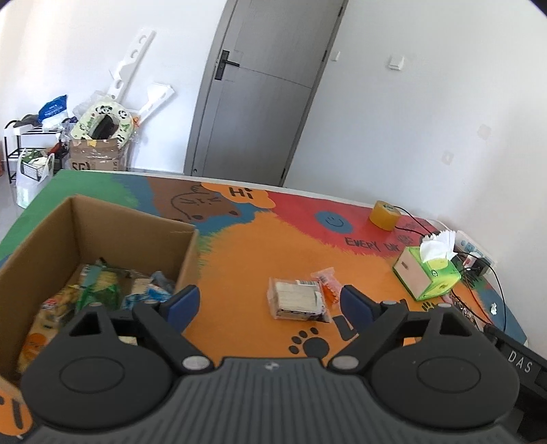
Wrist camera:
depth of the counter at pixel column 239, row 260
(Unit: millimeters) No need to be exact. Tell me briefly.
359 mm.
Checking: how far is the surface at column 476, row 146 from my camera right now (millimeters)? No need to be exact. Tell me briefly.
Roughly 637 mm from the viewpoint.
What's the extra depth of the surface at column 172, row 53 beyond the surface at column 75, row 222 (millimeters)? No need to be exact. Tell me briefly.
1077 mm.
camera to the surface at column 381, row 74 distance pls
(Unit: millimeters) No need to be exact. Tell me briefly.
Somewhere near 1081 mm.
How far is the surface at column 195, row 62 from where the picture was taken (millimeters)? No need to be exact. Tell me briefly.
Roughly 1380 mm from the viewpoint.
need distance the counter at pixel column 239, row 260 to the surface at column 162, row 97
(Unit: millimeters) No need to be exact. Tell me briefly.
Straight line: 1500 mm.
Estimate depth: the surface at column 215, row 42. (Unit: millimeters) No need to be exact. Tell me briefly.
Looks like 1333 mm.
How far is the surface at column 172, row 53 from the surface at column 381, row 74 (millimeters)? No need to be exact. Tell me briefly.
roughly 1298 mm
